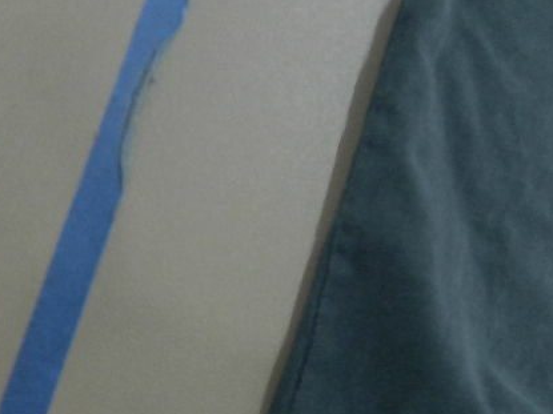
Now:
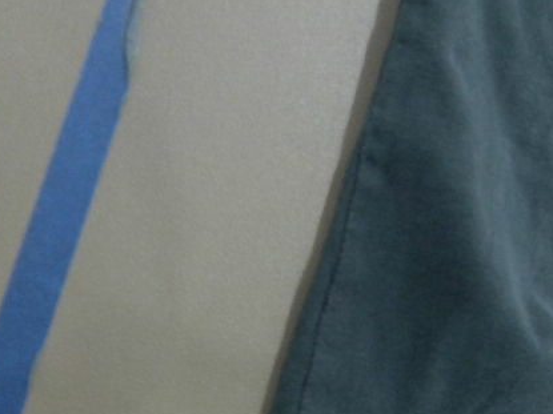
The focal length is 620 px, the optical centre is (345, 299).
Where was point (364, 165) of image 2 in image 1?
[335, 256]
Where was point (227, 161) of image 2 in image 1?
[210, 256]
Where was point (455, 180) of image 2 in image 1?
[417, 266]
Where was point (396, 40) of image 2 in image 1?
[364, 141]
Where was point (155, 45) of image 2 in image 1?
[147, 155]
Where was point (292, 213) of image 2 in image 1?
[269, 300]
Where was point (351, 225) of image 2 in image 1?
[322, 309]
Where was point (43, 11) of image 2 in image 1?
[47, 128]
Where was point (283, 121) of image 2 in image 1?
[261, 217]
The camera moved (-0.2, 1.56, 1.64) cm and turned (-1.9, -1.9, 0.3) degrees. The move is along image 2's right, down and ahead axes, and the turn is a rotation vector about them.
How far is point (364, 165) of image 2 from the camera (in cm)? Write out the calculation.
In image 1: (335, 256)
Lens distortion: small
Without the rotation = (335, 256) rotated by (1.9, 1.9, -0.3) degrees = (355, 235)
Disparity in y = 235 - 165 = 70 px
Pixels from centre = 235 - 299 = -64 px
Depth = (focal length * move down - pixels from centre * move ahead) / disparity = (620 * 1.56 - (-64) * 1.64) / 70 = (967.2 - (-104.96)) / 70 = 1072.16 / 70 = 15.3 cm
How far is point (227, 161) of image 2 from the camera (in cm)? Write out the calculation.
In image 1: (210, 256)
Lens distortion: small
Without the rotation = (210, 256) rotated by (1.9, 1.9, -0.3) degrees = (231, 236)
Disparity in y = 236 - 161 = 75 px
Pixels from centre = 236 - 299 = -63 px
Depth = (focal length * move down - pixels from centre * move ahead) / disparity = (620 * 1.56 - (-63) * 1.64) / 75 = (967.2 - (-103.32)) / 75 = 1070.52 / 75 = 14.3 cm
